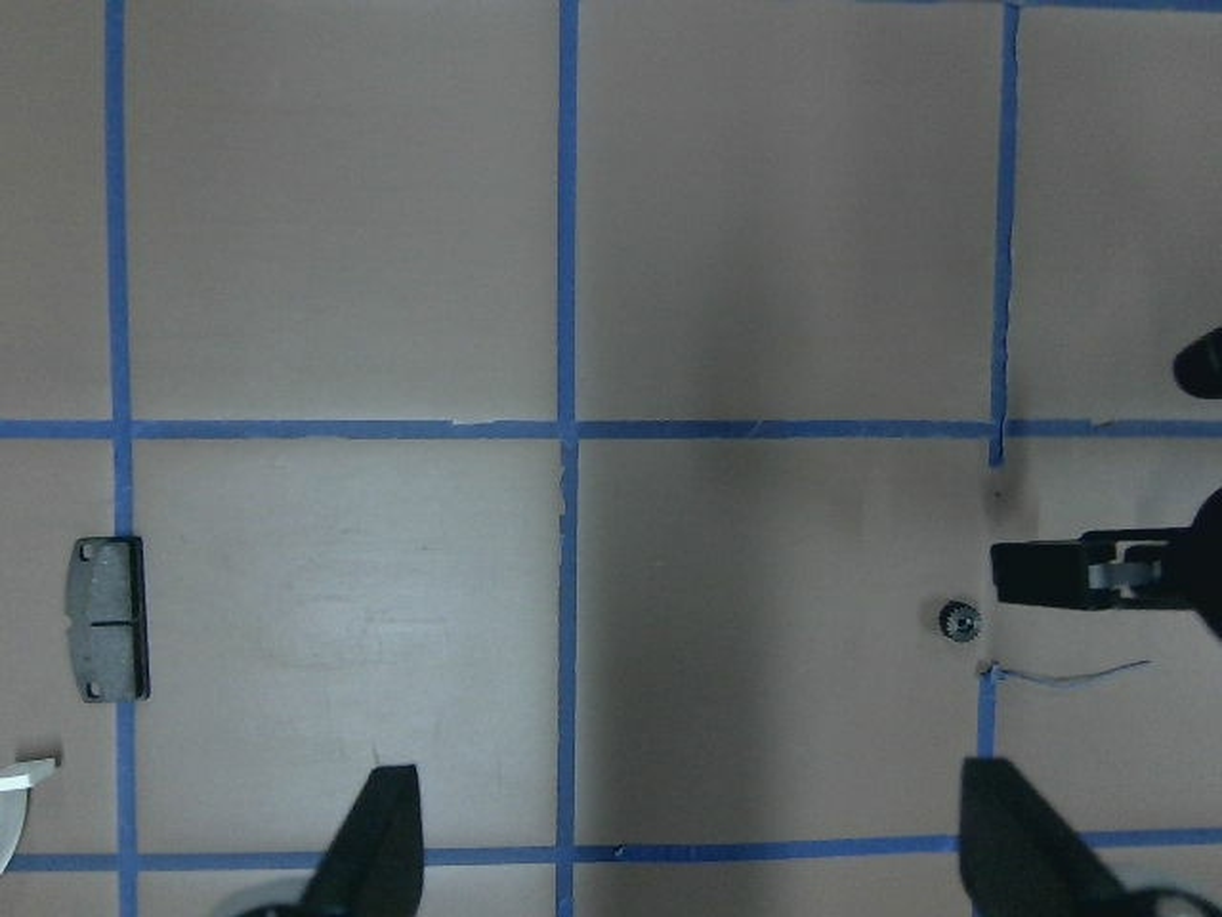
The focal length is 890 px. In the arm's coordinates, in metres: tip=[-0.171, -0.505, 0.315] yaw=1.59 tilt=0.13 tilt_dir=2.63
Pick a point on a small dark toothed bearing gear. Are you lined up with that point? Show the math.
Small dark toothed bearing gear: at (961, 621)
Spot straight below the gripper: (606, 563)
Error right in the image: about 0.199 m
Error up in the image: about -0.039 m
Image right, in the arm's axes = (cos(yaw), sin(yaw)) = (cos(1.59), sin(1.59)) = (-0.019, 1.000)
Image up, in the arm's axes = (-sin(yaw), cos(yaw)) = (-1.000, -0.019)
Move = error right * image right + error up * image up = 0.199 * (-0.019, 1.000) + (-0.039) * (-1.000, -0.019) = (0.035, 0.200) m
Goal = tip + move = (-0.171, -0.505) + (0.035, 0.200) = (-0.136, -0.305) m
Length of the move = sqrt(0.035^2 + 0.200^2) = 0.203 m
Lined up (within 0.02 m)? 0.203 >= 0.02, so no
